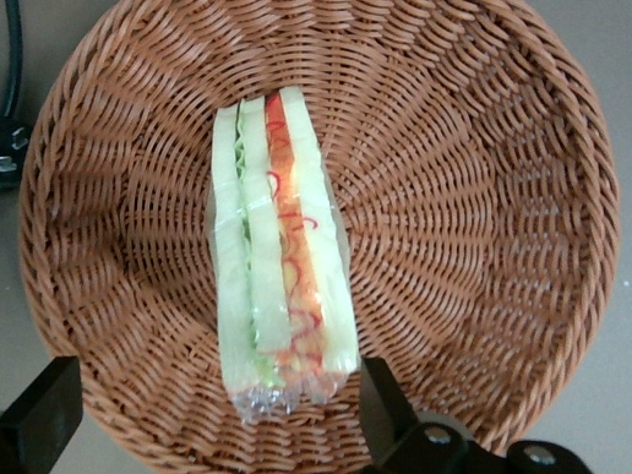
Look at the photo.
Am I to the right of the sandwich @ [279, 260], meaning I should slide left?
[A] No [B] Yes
A
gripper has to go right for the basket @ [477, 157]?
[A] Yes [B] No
A
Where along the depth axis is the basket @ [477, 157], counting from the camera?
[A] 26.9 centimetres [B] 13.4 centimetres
A
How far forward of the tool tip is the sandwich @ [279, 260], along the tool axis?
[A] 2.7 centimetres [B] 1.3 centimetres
A
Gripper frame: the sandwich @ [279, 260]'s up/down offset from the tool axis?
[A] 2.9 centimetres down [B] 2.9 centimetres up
B
